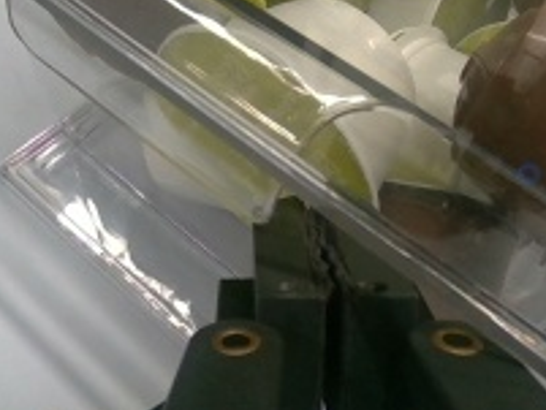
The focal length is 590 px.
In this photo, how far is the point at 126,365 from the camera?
162 mm

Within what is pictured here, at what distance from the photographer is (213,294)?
173mm

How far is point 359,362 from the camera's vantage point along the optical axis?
0.242 feet

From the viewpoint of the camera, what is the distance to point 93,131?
20.2cm

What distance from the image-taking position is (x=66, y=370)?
16.0 cm

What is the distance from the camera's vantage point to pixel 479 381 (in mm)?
63

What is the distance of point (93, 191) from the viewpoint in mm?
190

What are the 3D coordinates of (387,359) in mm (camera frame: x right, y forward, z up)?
(14, 74, -19)

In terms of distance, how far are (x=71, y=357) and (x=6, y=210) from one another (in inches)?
2.15

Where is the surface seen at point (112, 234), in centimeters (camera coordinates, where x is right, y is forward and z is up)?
(-5.0, 18.2, -0.9)

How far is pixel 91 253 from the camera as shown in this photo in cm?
17.9

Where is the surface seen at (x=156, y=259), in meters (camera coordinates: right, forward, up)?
(-0.036, 0.179, -0.017)

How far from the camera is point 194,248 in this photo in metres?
0.181

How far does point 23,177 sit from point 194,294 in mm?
71

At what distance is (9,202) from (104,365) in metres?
0.064
